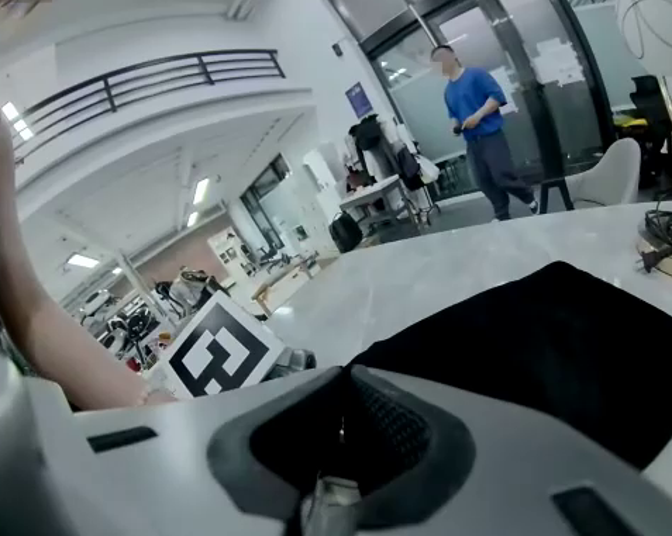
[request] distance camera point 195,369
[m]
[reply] ~0.108 meters
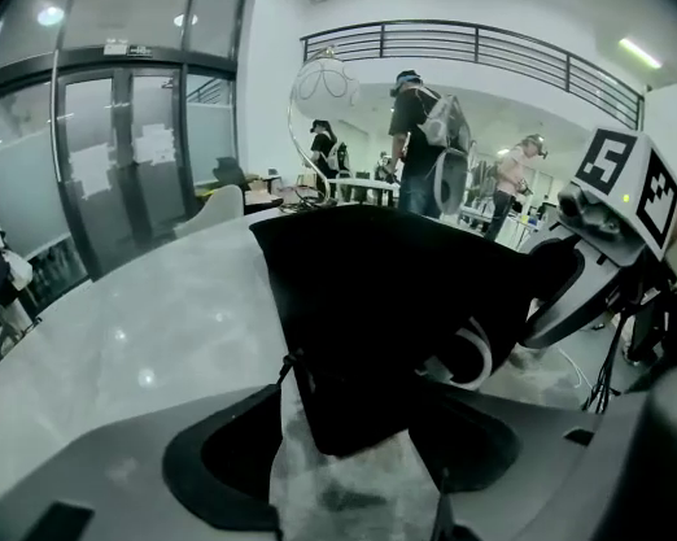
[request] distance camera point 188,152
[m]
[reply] ~2.168 meters
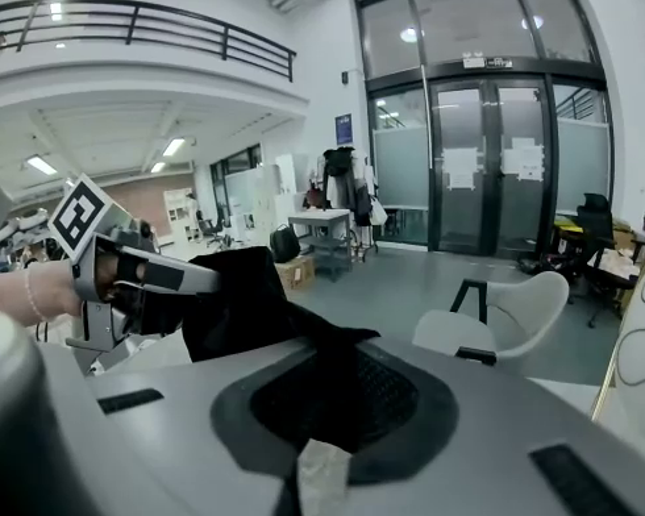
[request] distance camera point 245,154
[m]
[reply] ~4.503 meters
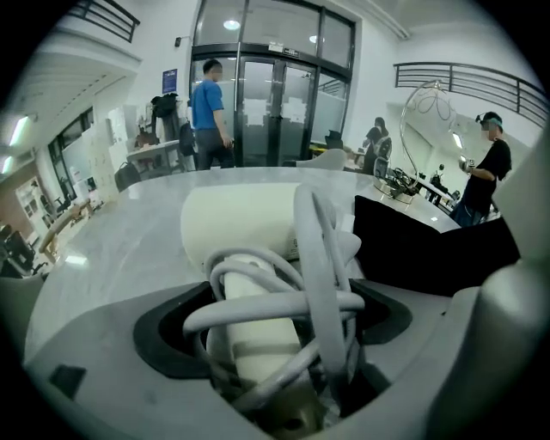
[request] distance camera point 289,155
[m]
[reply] ~2.896 meters
